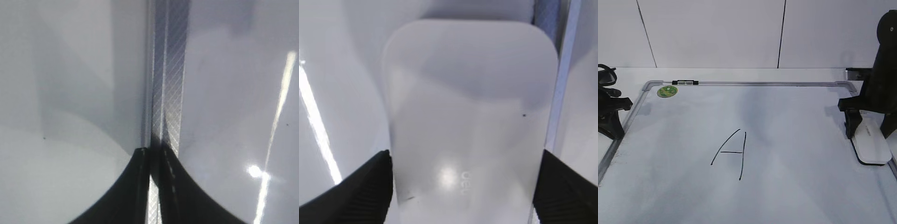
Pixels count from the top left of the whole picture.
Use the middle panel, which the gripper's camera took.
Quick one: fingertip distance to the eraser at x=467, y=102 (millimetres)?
~37mm
